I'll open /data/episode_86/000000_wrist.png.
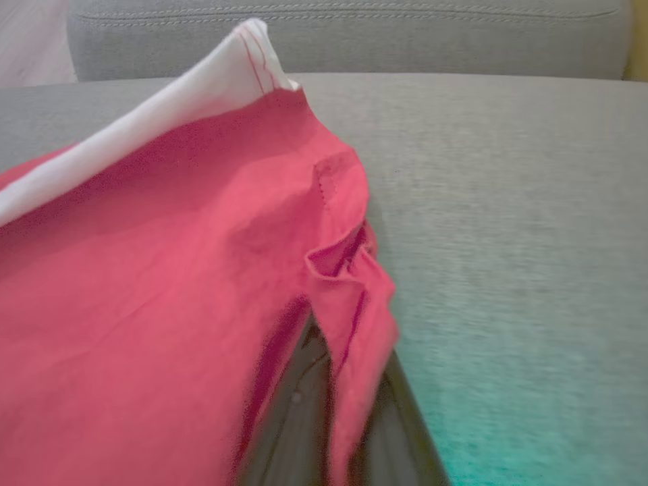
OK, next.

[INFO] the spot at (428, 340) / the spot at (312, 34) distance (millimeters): 290
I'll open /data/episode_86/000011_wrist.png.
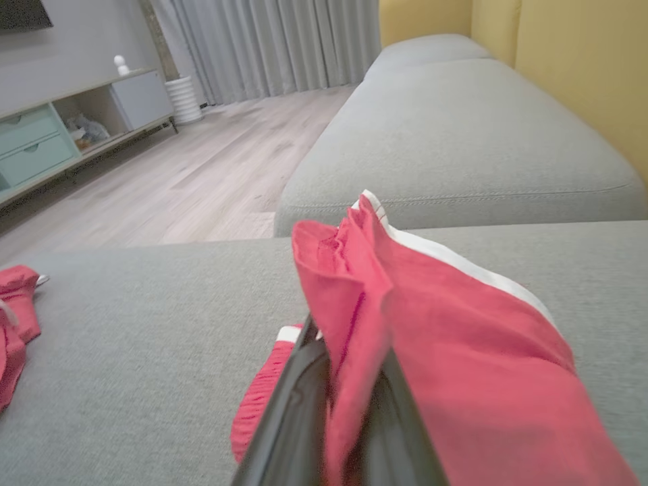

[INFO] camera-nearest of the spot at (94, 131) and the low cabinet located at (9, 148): low cabinet located at (9, 148)
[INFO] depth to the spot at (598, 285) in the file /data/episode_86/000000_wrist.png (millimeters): 110
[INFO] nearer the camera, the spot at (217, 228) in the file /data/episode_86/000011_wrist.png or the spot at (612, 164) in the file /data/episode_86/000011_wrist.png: spot at (612, 164) in the file /data/episode_86/000011_wrist.png
